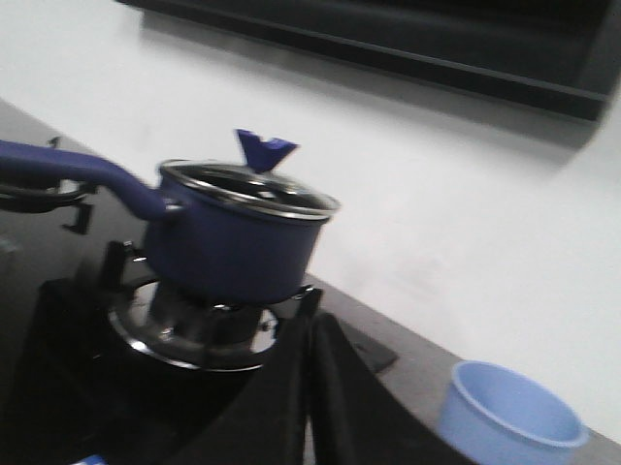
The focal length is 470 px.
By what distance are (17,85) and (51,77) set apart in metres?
0.16

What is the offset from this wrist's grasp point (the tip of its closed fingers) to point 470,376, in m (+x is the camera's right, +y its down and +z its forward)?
(0.109, 0.076, 0.219)

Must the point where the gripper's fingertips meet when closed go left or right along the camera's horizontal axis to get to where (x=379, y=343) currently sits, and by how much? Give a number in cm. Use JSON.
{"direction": "right", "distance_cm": 7.7}

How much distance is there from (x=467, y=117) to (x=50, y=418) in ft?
1.74

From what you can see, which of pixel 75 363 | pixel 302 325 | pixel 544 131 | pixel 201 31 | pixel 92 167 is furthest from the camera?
pixel 201 31

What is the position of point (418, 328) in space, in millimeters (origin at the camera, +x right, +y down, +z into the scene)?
(140, 143, 639)

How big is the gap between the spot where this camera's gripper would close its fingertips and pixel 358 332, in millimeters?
456

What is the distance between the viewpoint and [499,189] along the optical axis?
58.0 cm

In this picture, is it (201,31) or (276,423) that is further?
(201,31)

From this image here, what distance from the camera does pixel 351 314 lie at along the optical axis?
0.62m

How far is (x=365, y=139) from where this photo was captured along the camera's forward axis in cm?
67.6

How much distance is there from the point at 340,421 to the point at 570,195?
1.810 feet

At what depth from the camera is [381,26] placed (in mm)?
607

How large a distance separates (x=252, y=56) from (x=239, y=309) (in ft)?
1.68

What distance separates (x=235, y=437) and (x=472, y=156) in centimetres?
58.0

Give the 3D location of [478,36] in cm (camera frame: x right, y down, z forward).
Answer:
(19.0, -21.5, 55.2)

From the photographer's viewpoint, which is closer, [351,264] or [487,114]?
[487,114]

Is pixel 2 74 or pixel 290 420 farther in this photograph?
pixel 2 74

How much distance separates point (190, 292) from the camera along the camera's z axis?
0.40 m

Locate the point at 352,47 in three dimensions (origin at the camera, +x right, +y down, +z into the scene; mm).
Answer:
(49, -225, 615)

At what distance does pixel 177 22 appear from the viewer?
89.5 centimetres

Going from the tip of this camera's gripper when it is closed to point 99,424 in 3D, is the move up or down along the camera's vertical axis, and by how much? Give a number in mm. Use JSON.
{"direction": "down", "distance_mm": 100}

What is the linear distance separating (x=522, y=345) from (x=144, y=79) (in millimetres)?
823

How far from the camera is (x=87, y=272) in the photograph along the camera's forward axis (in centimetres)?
51.0

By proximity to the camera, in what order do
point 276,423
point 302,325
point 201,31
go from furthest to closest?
point 201,31 > point 302,325 > point 276,423

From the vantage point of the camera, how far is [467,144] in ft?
1.96

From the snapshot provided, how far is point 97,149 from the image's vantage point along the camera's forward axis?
3.412ft
